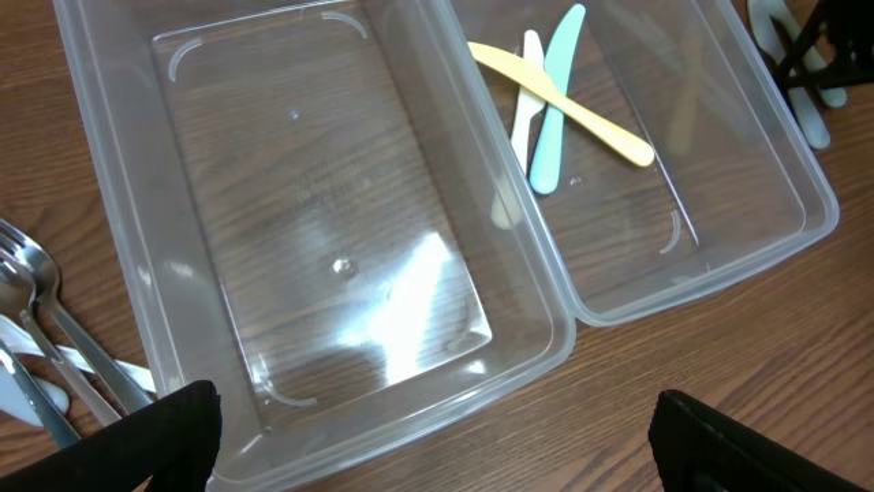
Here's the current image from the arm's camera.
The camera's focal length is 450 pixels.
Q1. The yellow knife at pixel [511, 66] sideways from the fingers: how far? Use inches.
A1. 2.2 inches right, more or less.

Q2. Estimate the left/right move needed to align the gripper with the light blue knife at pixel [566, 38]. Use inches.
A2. Around 4.1 inches right.

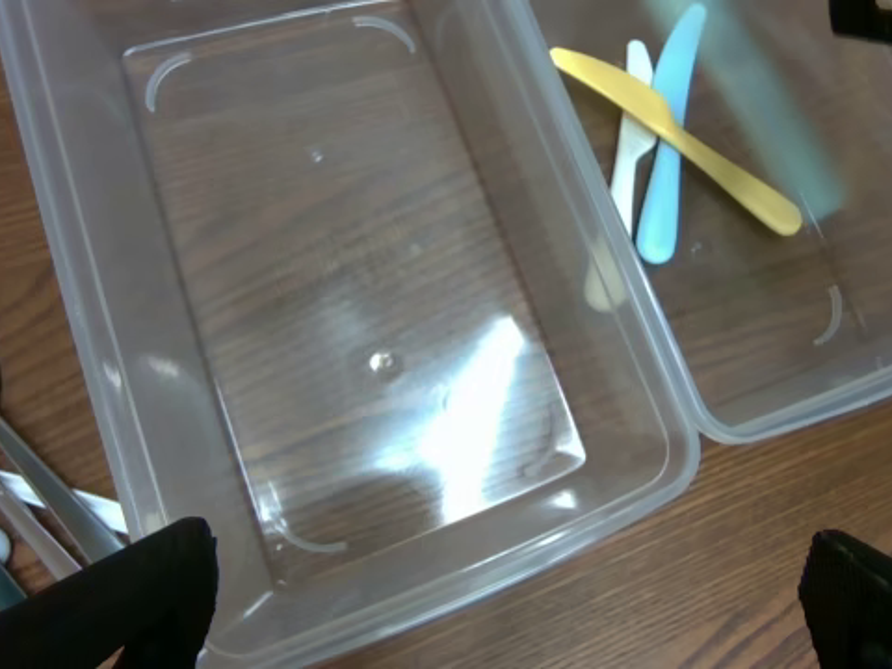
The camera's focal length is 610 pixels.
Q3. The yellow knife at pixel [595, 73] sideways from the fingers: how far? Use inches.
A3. 1.8 inches right, more or less.

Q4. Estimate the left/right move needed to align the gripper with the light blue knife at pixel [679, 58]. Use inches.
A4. Around 3.9 inches right.

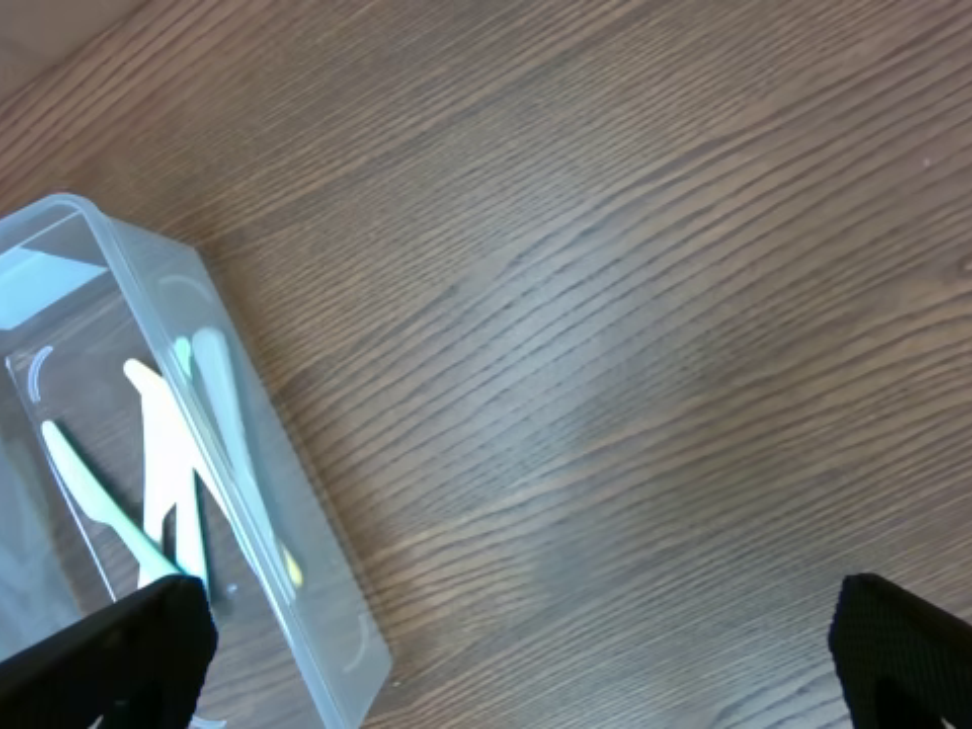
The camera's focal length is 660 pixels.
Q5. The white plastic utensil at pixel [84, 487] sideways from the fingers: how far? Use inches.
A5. 11.0 inches left, more or less.

